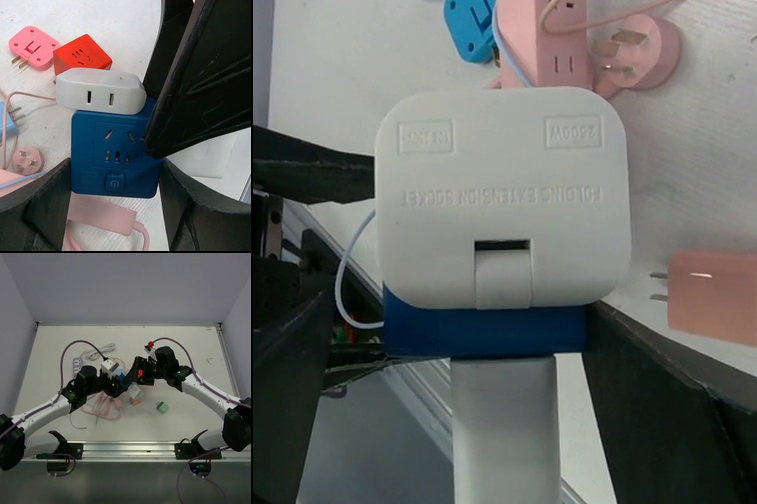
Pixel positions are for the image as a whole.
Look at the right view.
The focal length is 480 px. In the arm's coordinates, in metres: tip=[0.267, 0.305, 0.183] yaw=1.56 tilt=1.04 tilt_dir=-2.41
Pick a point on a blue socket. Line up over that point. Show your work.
Blue socket: at (486, 330)
Going straight down, the gripper lands at: (675, 249)
Gap right in the image: about 0.016 m (measured parallel to the ground, though from here the point appears left of the landing spot)
Gap up in the image: about -0.002 m
Image right, in the arm's axes = (cos(yaw), sin(yaw)) = (cos(1.56), sin(1.56)) = (0.011, 1.000)
Image up, in the arm's axes = (-sin(yaw), cos(yaw)) = (-1.000, 0.011)
Move = gap right * image right + gap up * image up = 0.016 * (0.011, 1.000) + (-0.002) * (-1.000, 0.011) = (0.002, 0.016) m
Goal = tip + move = (0.267, 0.305) + (0.002, 0.016) = (0.269, 0.321) m
Length of the move = sqrt(0.002^2 + 0.016^2) = 0.016 m
Lined up before the move (within 0.02 m)? 0.016 < 0.02, so yes
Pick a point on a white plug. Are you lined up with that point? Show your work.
White plug: at (502, 209)
Going straight down, the gripper lands at: (675, 249)
Gap right in the image: about 0.026 m (measured parallel to the ground, though from here the point appears left of the landing spot)
Gap up in the image: about 0.033 m
Image right, in the arm's axes = (cos(yaw), sin(yaw)) = (cos(1.56), sin(1.56)) = (0.011, 1.000)
Image up, in the arm's axes = (-sin(yaw), cos(yaw)) = (-1.000, 0.011)
Move = gap right * image right + gap up * image up = 0.026 * (0.011, 1.000) + 0.033 * (-1.000, 0.011) = (-0.033, 0.026) m
Goal = tip + move = (0.267, 0.305) + (-0.033, 0.026) = (0.234, 0.331) m
Length of the move = sqrt((-0.033)^2 + 0.026^2) = 0.042 m
Lined up (within 0.02 m)? 0.042 >= 0.02, so no
